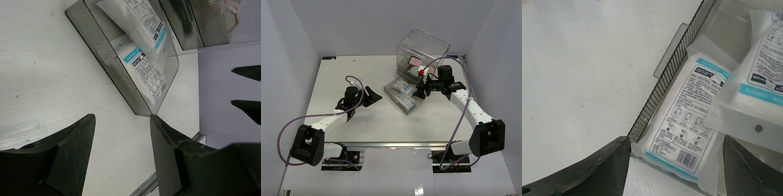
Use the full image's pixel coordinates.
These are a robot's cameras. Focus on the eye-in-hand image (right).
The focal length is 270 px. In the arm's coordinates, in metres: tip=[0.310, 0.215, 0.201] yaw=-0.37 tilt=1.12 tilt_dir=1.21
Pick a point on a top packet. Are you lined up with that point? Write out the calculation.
Top packet: at (778, 75)
Spot straight below the gripper: (683, 159)
Offset right in the picture ≈ 0.098 m
Offset up in the picture ≈ 0.084 m
Picture right, in the arm's axes = (cos(yaw), sin(yaw)) = (cos(-0.37), sin(-0.37)) = (0.932, -0.362)
Picture up, in the arm's axes = (-sin(yaw), cos(yaw)) = (0.362, 0.932)
Move = offset right · picture right + offset up · picture up = 0.098 · (0.932, -0.362) + 0.084 · (0.362, 0.932) = (0.122, 0.043) m
Target = tip + move = (0.310, 0.215) + (0.122, 0.043) = (0.432, 0.258) m
Length of the move = √(0.122² + 0.043²) = 0.129 m
Lined up (within 0.02 m)? 0.129 ≥ 0.02, so no
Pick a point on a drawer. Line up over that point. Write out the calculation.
Drawer: at (687, 32)
Spot straight below the gripper: (683, 159)
Offset right in the picture ≈ 0.004 m
Offset up in the picture ≈ 0.150 m
Picture right, in the arm's axes = (cos(yaw), sin(yaw)) = (cos(-0.37), sin(-0.37)) = (0.932, -0.362)
Picture up, in the arm's axes = (-sin(yaw), cos(yaw)) = (0.362, 0.932)
Move = offset right · picture right + offset up · picture up = 0.004 · (0.932, -0.362) + 0.150 · (0.362, 0.932) = (0.058, 0.138) m
Target = tip + move = (0.310, 0.215) + (0.058, 0.138) = (0.368, 0.353) m
Length of the move = √(0.058² + 0.138²) = 0.150 m
Lined up before moving (within 0.02 m)? 0.150 ≥ 0.02, so no
